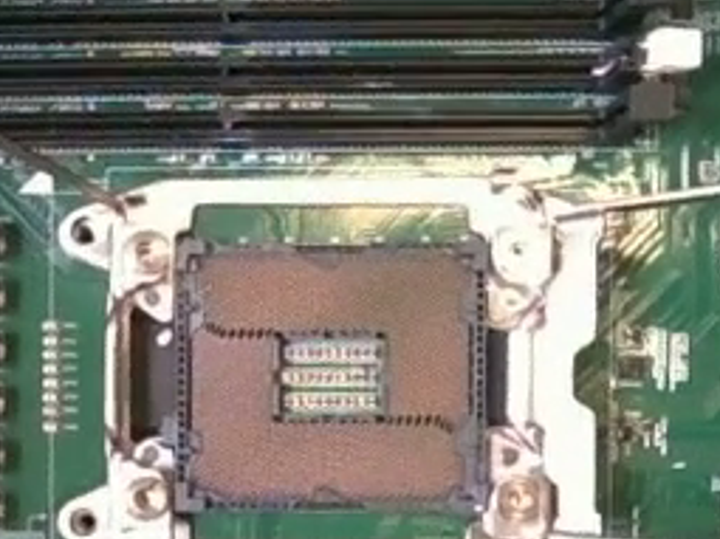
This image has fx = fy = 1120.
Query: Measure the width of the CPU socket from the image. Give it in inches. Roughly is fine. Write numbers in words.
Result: Two inches.
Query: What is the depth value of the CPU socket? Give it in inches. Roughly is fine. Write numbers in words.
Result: Eight inches.
